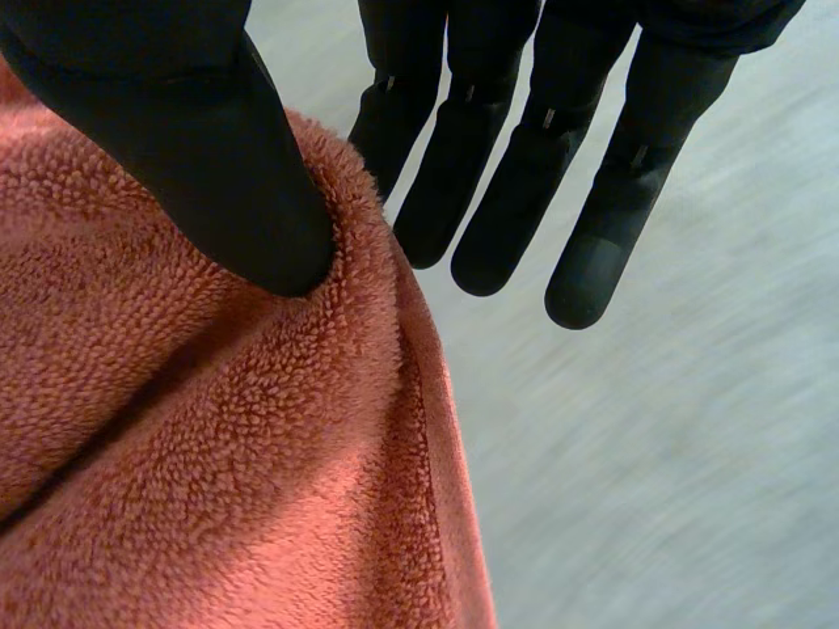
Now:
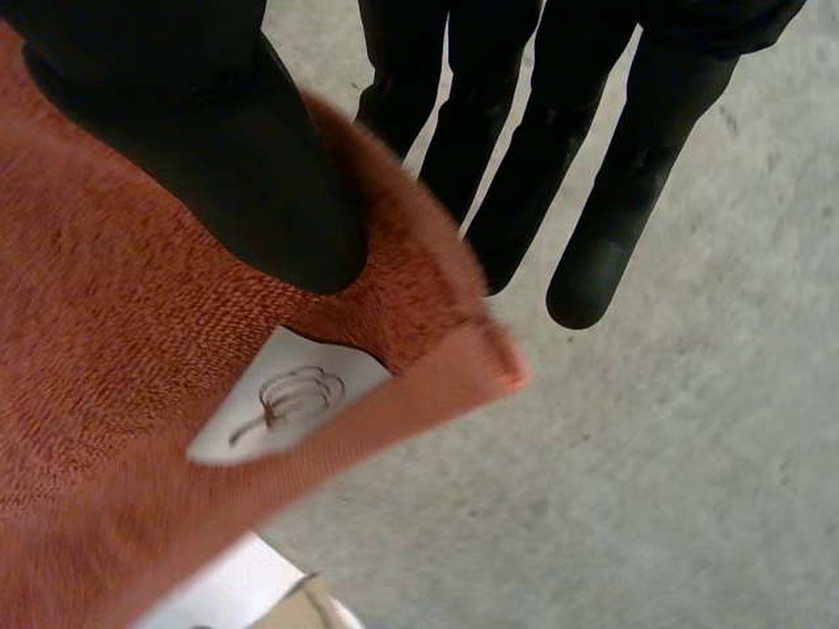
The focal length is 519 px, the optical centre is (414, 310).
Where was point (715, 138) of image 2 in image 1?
out of view
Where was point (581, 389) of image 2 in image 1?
[804, 564]
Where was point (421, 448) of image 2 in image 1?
[576, 608]
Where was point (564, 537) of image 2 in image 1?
out of view
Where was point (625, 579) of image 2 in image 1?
out of view
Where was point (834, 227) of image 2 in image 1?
out of view
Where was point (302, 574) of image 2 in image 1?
out of view
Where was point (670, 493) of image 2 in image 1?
out of view
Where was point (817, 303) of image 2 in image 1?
out of view
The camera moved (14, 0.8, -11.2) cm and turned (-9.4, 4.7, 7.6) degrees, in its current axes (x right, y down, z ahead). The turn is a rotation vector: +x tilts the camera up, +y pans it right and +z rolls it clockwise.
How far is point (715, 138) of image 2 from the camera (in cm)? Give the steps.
Same point in image 1: out of view, so can't triangulate
Depth by eye: about 60.3 cm
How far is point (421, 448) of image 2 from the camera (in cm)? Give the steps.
Same point in image 1: (576, 608)
Lens distortion: small
Corrected for the turn = (576, 608) rotated by (9.4, -4.7, -7.6) degrees = (550, 480)
Shift in x = 550 - 421 = 129 px
Pixels from centre = 550 - 414 = 136 px
Depth = (focal length * move right - pixels from centre * move ahead) / shift = (519 * 14 - 136 * (-11.2)) / 129 = (7266 - (-1523.2)) / 129 = 8789.2 / 129 = 68.1 cm
